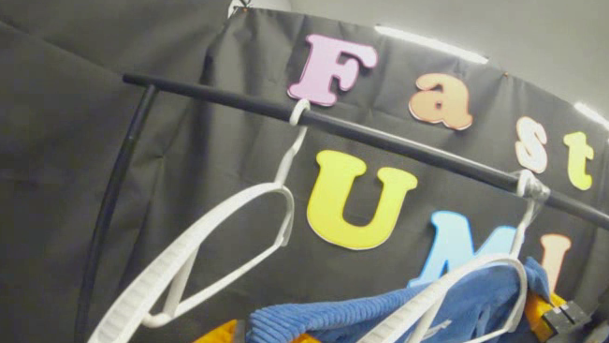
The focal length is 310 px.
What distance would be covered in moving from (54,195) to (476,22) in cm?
308.4

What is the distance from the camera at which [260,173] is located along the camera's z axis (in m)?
0.990

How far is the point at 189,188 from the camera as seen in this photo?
93.5 cm

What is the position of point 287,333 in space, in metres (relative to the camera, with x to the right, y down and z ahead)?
(-0.004, 0.076, 0.108)

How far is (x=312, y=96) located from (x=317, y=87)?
4.3 centimetres

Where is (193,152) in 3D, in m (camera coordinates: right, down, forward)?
(-0.375, -0.074, 0.957)

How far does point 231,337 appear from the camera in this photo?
10.3 cm

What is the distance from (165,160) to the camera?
0.944 meters

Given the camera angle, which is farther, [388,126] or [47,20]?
[388,126]

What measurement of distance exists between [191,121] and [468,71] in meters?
1.096

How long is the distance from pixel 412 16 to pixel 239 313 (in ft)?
9.496

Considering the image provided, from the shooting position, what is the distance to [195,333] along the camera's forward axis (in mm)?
791

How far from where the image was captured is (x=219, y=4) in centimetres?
107.1

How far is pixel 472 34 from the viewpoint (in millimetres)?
2197

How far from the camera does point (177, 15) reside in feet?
2.873

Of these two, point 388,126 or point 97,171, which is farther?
point 388,126

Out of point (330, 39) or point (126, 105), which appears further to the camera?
point (330, 39)
